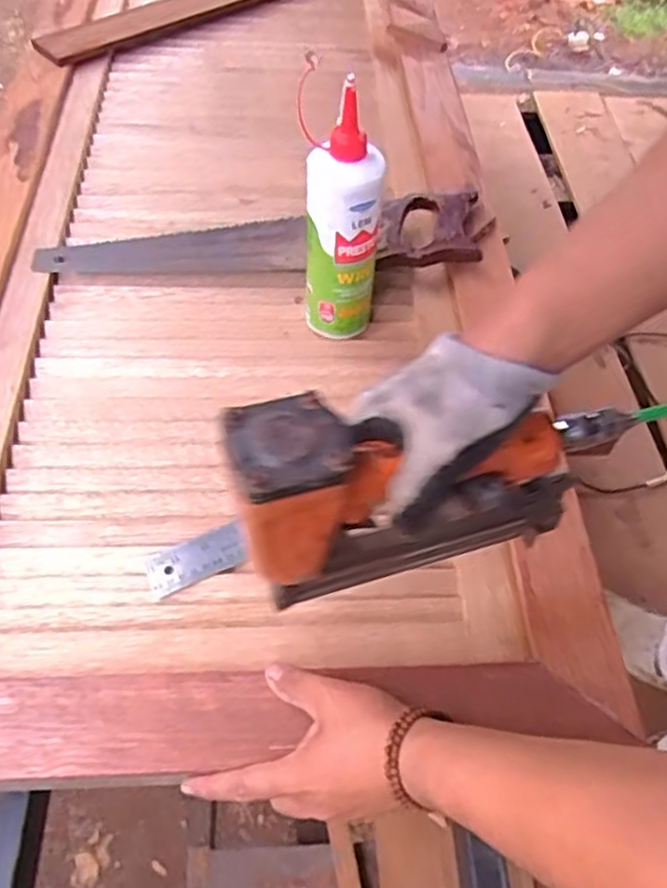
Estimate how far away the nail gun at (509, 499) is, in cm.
42.3
